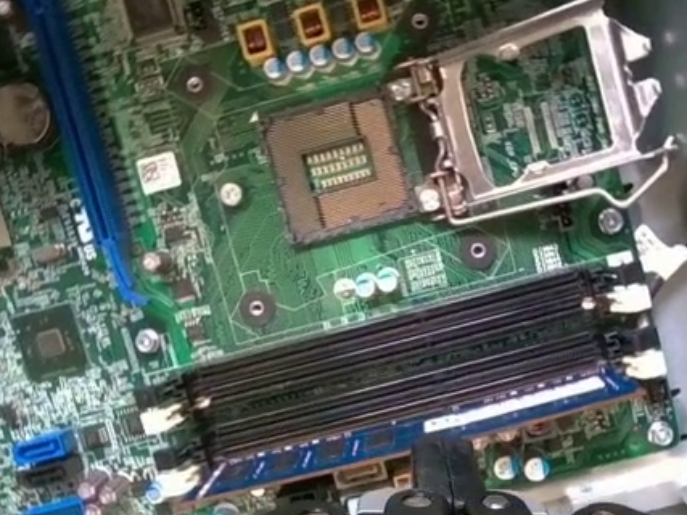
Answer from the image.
Range to the green motherboard at (283, 82)?
The camera is 20.9 cm from the green motherboard at (283, 82).
How far away from the viewer does the spot at pixel (605, 304) sit?
18.8 cm, roughly.
I want to know how far the spot at pixel (45, 68) is from the camera.
20.9 cm.
depth of the spot at pixel (536, 15)
Its depth is about 19.8 cm.
I want to know how far the spot at pixel (123, 118) is from the camera.
About 21.6 cm from the camera.
What's the distance to the spot at pixel (250, 205) from the camera position?
Roughly 21.3 cm.
